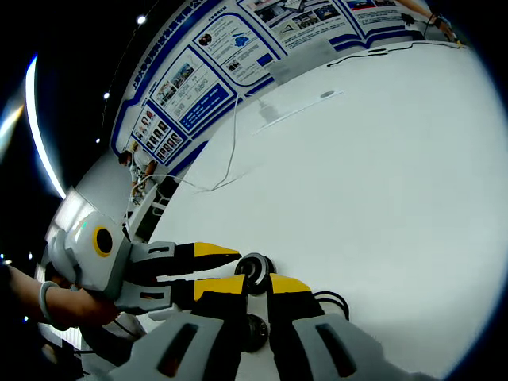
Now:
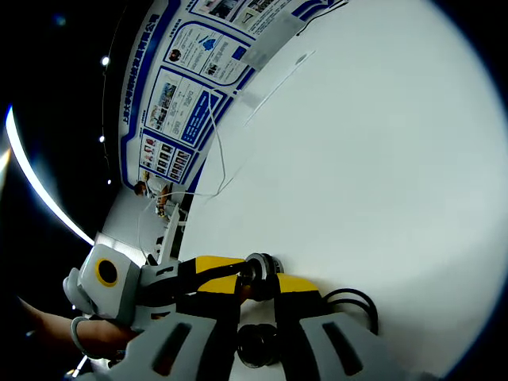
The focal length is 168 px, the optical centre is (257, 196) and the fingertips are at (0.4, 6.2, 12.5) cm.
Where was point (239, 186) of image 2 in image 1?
[239, 188]
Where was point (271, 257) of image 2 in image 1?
[268, 258]
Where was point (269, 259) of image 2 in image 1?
[268, 260]
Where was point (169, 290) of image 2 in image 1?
[161, 270]
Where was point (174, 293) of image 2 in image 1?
[165, 273]
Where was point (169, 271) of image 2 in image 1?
[163, 251]
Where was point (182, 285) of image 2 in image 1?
[175, 267]
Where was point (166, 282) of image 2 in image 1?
[158, 261]
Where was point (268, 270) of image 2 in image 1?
[267, 270]
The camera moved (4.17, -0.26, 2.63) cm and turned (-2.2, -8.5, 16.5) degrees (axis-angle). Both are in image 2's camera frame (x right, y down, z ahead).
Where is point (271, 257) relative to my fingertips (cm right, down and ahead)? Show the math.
In image 1: (268, 258)
Lens distortion: small
With the camera's turn undone = (268, 258) rotated by (2.2, 8.5, -16.5) degrees = (310, 243)
Shift in x = 310 - 271 = 39 px
Pixels from centre = 310 - 257 = 53 px
Depth = (focal length * move right - pixels from centre * move ahead) / shift = (168 * 4.17 - 53 * 2.63) / 39 = (700.56 - 139.39) / 39 = 561.17 / 39 = 14.4 cm
Right of the camera: about 1.3 cm
Down from the camera: about 5.5 cm
Offset = (right, down, depth) - fingertips = (1.3, 5.5, 14.4) - (0.4, 6.2, 12.5) = (0.9, -0.7, 1.9) cm
Between the fingers? no
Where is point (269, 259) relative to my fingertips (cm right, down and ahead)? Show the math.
In image 1: (268, 260)
Lens distortion: small
With the camera's turn undone = (268, 260) rotated by (2.2, 8.5, -16.5) degrees = (310, 245)
Shift in x = 310 - 269 = 41 px
Pixels from centre = 310 - 257 = 53 px
Depth = (focal length * move right - pixels from centre * move ahead) / shift = (168 * 4.17 - 53 * 2.63) / 41 = (700.56 - 139.39) / 41 = 561.17 / 41 = 13.7 cm
Right of the camera: about 1.1 cm
Down from the camera: about 5.5 cm
Offset = (right, down, depth) - fingertips = (1.1, 5.5, 13.7) - (0.4, 6.2, 12.5) = (0.7, -0.7, 1.2) cm
Between the fingers? maybe
